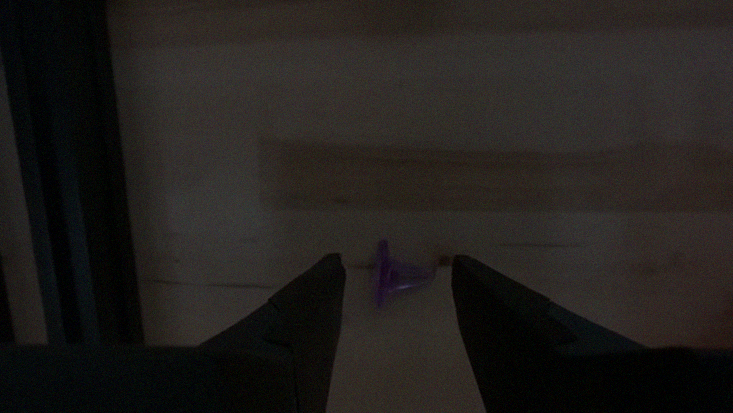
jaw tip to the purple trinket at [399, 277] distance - 2 cm
